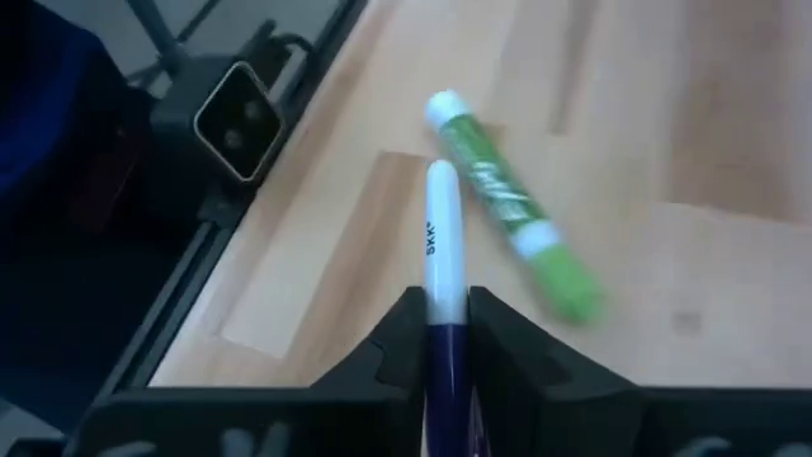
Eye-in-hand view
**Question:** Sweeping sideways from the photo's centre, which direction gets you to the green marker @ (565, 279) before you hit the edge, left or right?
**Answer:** Right

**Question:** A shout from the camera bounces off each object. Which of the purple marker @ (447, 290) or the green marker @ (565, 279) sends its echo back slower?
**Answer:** The green marker

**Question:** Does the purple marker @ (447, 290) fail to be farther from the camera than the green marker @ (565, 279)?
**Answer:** Yes

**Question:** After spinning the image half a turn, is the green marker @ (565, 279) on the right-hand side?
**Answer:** No

